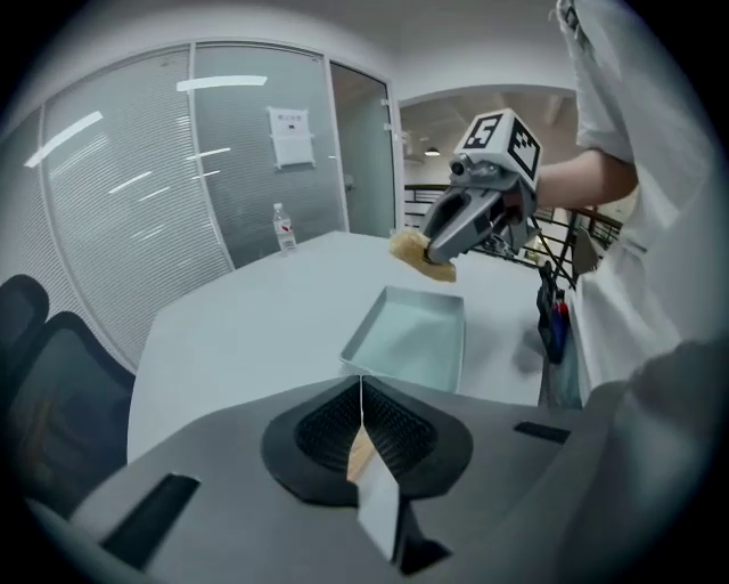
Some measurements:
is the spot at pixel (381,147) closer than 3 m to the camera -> Yes
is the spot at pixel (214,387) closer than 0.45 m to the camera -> Yes
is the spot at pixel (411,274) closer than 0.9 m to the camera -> Yes
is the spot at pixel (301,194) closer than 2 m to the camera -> Yes
